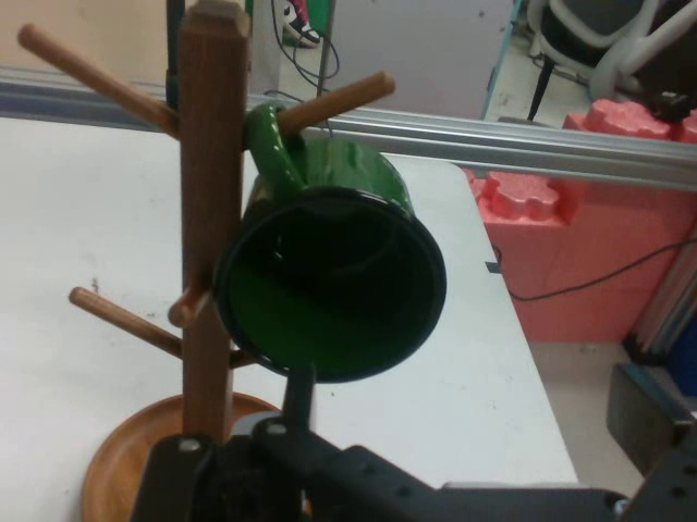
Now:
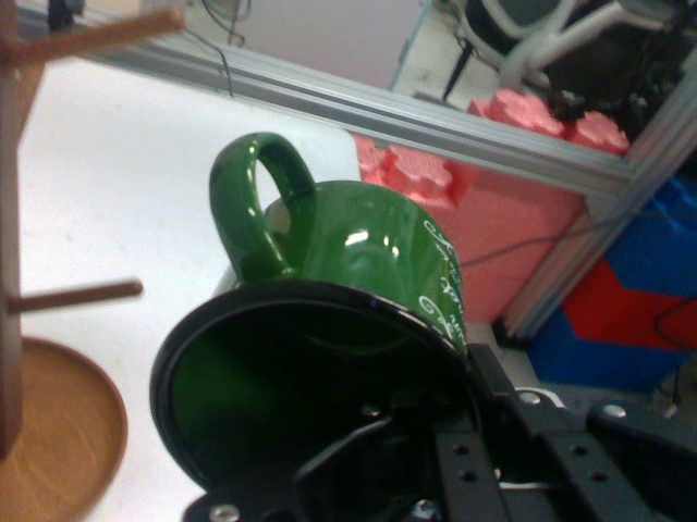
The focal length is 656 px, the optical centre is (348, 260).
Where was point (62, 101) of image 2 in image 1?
hidden
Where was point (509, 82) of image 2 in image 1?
[601, 92]
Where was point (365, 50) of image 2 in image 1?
[452, 85]
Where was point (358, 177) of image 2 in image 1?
[472, 207]
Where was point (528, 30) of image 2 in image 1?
[614, 38]
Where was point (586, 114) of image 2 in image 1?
[691, 112]
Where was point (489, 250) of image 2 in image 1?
[608, 265]
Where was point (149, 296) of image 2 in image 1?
hidden
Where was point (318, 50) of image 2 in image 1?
[406, 93]
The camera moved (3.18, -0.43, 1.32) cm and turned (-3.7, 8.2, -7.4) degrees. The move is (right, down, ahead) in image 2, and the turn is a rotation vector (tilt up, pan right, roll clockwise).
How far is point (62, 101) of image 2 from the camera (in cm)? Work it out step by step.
Same point in image 1: hidden, so can't triangulate
Estimated depth ~ 66.0 cm
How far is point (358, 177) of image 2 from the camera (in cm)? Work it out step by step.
Same point in image 1: (472, 207)
Lens distortion: small
Without the rotation = (472, 207) rotated by (3.7, -8.2, 7.4) degrees = (386, 176)
Disparity in x = 386 - 358 = 28 px
Pixels from centre = 386 - 348 = 38 px
Depth = (focal length * move right - pixels from centre * move ahead) / disparity = (656 * 3.18 - 38 * 1.32) / 28 = (2086.08 - 50.16) / 28 = 2035.92 / 28 = 72.7 cm
